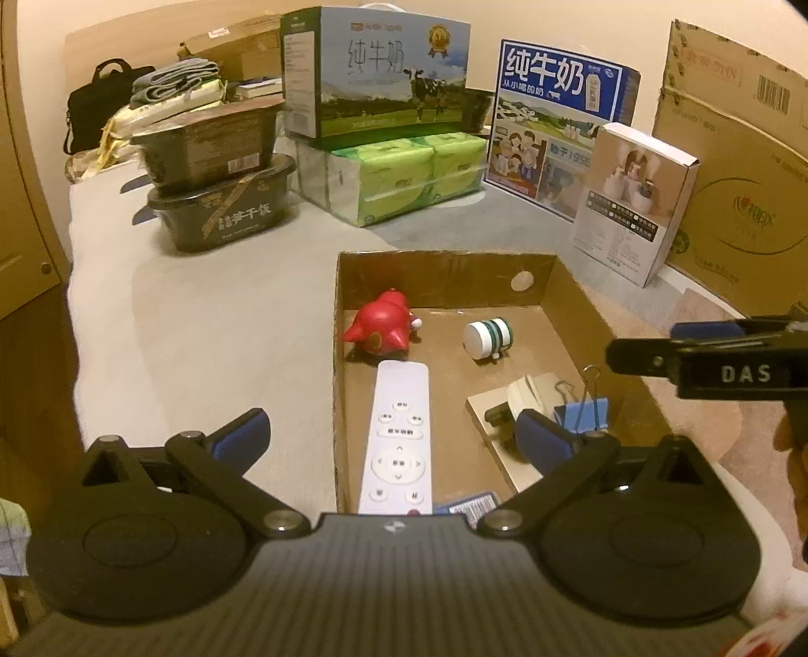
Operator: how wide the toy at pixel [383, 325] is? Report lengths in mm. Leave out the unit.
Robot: 45
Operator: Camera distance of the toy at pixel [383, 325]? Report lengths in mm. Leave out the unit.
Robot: 285
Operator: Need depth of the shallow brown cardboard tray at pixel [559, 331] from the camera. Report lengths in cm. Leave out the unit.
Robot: 34.1
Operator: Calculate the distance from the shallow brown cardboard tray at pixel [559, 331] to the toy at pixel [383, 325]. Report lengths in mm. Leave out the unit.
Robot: 178
